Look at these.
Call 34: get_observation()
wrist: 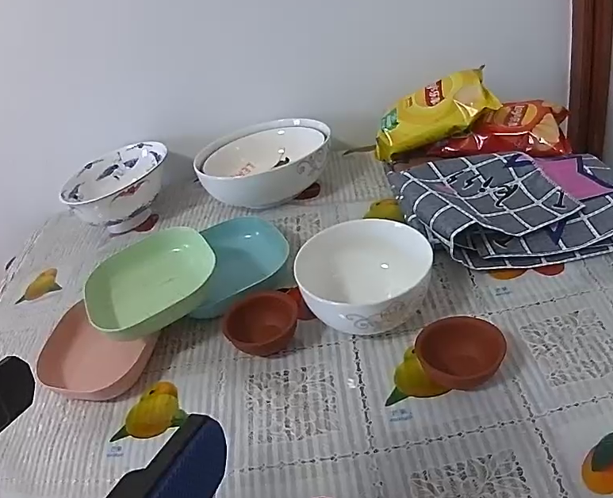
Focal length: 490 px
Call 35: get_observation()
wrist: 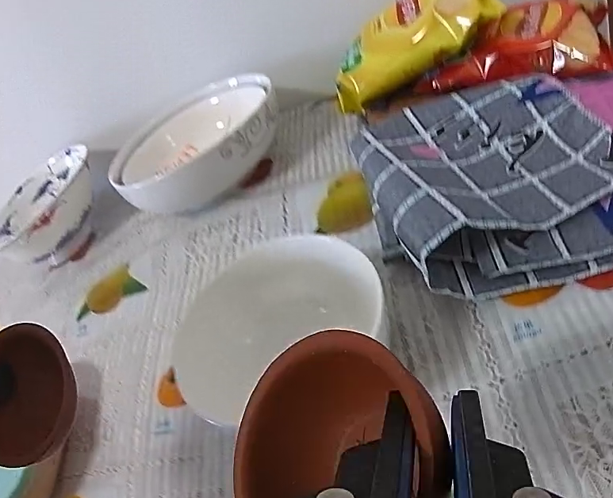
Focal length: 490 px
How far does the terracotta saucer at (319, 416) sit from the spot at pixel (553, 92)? 30.9 cm
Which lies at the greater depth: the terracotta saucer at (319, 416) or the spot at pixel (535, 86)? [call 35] the spot at pixel (535, 86)
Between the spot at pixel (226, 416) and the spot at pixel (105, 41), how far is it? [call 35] 50.8 cm
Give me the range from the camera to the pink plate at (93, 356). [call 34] 48.1 cm
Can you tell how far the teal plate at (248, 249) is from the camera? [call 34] 57.6 cm
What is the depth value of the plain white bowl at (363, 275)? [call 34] 47.8 cm
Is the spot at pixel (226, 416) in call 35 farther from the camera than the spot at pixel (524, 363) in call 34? no
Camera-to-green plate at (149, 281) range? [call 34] 52.0 cm
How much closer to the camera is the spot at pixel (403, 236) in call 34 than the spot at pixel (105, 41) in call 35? 8.7 cm
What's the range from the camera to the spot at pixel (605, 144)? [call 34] 71.8 cm
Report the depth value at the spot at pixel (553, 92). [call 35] 32.1 cm
